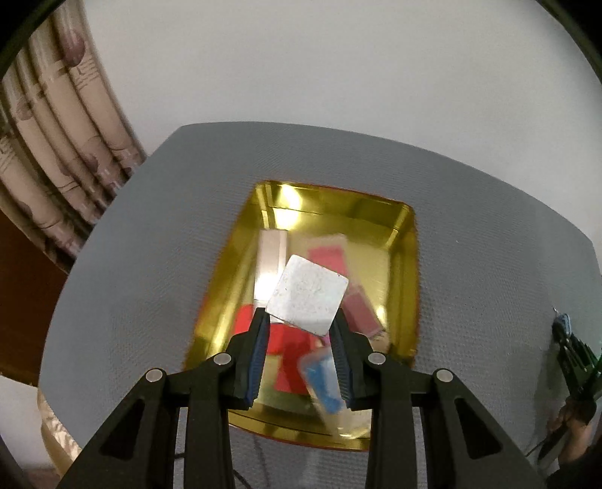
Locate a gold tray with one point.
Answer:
[408,286]

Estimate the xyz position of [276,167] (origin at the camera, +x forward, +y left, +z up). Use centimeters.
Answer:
(31.5, 3.9, 13.2)

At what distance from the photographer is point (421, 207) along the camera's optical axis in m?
0.266

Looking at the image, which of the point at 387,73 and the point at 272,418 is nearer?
the point at 272,418

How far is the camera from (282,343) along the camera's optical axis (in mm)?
201

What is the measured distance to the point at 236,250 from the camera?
0.768ft

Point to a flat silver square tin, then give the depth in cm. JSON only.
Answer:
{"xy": [307, 293], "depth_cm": 10.5}

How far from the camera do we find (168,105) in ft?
1.263

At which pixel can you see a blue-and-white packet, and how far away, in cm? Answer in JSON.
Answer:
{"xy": [324, 388], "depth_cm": 15.2}

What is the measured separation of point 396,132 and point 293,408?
40.4 cm

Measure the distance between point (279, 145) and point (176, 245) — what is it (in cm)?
22.3

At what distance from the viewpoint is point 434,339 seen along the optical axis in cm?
19.0

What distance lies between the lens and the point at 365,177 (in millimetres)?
295

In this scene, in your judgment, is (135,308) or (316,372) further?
(135,308)

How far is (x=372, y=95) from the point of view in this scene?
0.276 metres

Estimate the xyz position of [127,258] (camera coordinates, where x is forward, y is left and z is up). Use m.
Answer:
(0.260, 0.251, 0.001)

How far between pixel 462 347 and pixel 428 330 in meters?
0.046

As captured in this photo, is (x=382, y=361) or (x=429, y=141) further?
(x=429, y=141)

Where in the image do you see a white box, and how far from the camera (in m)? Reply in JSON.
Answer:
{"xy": [271, 252], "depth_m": 0.195}

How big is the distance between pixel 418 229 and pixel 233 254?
0.213 metres

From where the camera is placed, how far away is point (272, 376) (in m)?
0.191
